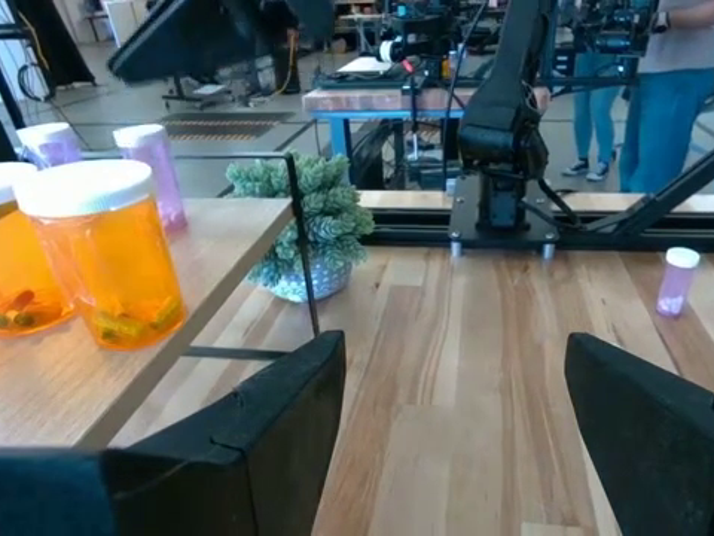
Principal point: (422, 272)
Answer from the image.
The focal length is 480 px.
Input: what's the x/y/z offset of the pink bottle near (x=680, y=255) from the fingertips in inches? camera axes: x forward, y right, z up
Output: (12.6, 8.7, 1.3)
